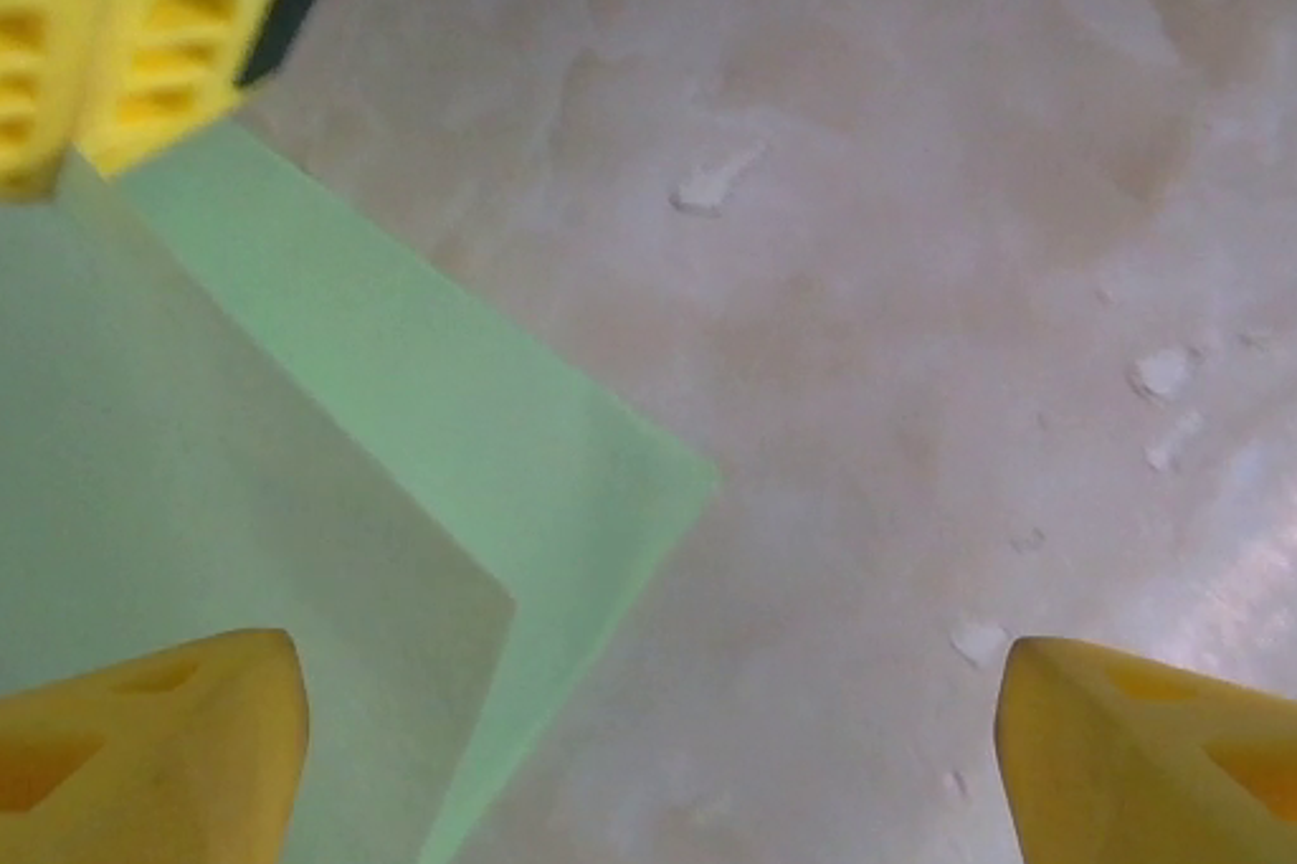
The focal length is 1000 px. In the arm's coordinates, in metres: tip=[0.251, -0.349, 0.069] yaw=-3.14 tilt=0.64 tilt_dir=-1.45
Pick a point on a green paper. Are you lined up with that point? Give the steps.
Green paper: pixel (561, 490)
Going straight down, the gripper lands at: (681, 620)
Gap right in the image ≈ -0.018 m
Gap up in the image ≈ 0.019 m
Image right, in the arm's axes = (cos(yaw), sin(yaw)) = (cos(-3.14), sin(-3.14)) = (-1.000, -0.002)
Image up, in the arm's axes = (-sin(yaw), cos(yaw)) = (0.002, -1.000)
Move = gap right · image right + gap up · image up = -0.018 · (-1.000, -0.002) + 0.019 · (0.002, -1.000) = (0.018, -0.019) m
Goal = tip + move = (0.251, -0.349) + (0.018, -0.019) = (0.269, -0.368) m
Distance to move = √(0.018² + (-0.019)²) = 0.026 m
Lined up (within 0.02 m)? 0.026 ≥ 0.02, so no
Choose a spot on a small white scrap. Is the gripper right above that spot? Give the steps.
Small white scrap: pixel (705, 188)
Going straight down, the gripper lands at: (681, 620)
Gap right in the image ≈ 0.004 m
Gap up in the image ≈ 0.065 m
Image right, in the arm's axes = (cos(yaw), sin(yaw)) = (cos(-3.14), sin(-3.14)) = (-1.000, -0.002)
Image up, in the arm's axes = (-sin(yaw), cos(yaw)) = (0.002, -1.000)
Move = gap right · image right + gap up · image up = 0.004 · (-1.000, -0.002) + 0.065 · (0.002, -1.000) = (-0.004, -0.065) m
Goal = tip + move = (0.251, -0.349) + (-0.004, -0.065) = (0.247, -0.414) m
Distance to move = √((-0.004)² + (-0.065)²) = 0.065 m
Lined up (within 0.02 m)? 0.065 ≥ 0.02, so no
